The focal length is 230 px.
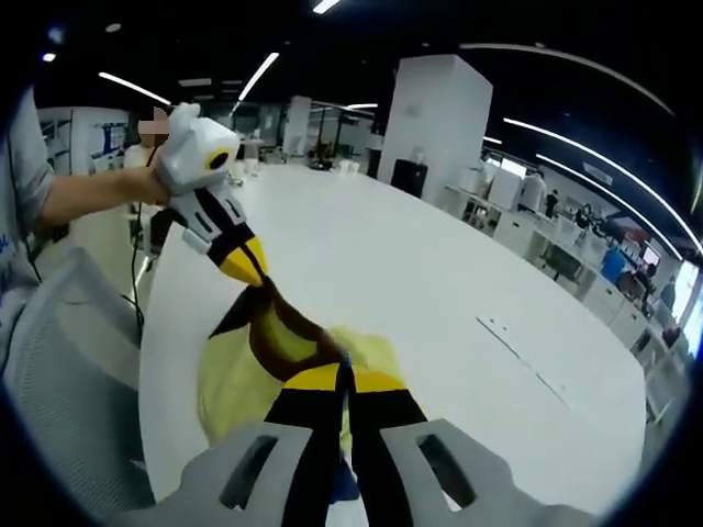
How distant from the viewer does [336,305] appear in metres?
0.387

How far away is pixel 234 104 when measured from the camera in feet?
16.269

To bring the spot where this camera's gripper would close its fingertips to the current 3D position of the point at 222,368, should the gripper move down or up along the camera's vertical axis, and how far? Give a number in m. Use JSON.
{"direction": "down", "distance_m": 0.063}

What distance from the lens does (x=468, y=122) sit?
7.788ft

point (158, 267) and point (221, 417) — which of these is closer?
point (221, 417)

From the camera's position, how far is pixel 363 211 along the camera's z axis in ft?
2.790

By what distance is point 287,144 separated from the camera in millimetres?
5916

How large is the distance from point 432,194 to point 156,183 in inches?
117.12

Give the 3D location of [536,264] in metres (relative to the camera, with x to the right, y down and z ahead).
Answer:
(2.367, -0.008, 2.206)

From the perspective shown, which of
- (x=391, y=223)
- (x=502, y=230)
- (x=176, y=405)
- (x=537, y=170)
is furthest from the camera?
(x=537, y=170)

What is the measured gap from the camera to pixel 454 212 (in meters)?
3.071

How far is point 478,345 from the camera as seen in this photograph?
0.345 metres

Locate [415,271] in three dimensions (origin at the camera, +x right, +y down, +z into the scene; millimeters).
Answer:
(160, 17, 530)

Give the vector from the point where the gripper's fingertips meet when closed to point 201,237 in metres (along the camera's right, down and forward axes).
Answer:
(-0.150, -0.081, 0.063)

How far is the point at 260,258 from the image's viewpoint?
0.238m

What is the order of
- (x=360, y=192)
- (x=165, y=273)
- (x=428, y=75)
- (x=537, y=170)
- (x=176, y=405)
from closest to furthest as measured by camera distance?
(x=176, y=405) < (x=165, y=273) < (x=360, y=192) < (x=428, y=75) < (x=537, y=170)

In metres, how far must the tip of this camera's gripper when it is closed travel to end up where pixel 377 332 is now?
0.229

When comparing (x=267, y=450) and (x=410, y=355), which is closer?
(x=267, y=450)

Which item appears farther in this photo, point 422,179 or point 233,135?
point 422,179

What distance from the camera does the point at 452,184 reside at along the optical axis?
8.993ft

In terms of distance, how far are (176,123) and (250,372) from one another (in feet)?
0.859

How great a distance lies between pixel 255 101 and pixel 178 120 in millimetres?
7222

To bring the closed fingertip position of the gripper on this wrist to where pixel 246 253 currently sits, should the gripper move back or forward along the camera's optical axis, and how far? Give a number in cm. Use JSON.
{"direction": "forward", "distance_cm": 10.2}

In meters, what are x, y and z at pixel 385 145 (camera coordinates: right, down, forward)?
(0.561, -1.779, 3.122)

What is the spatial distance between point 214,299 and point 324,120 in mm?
6937

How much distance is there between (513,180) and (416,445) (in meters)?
2.559

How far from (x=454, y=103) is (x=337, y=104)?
4.593m
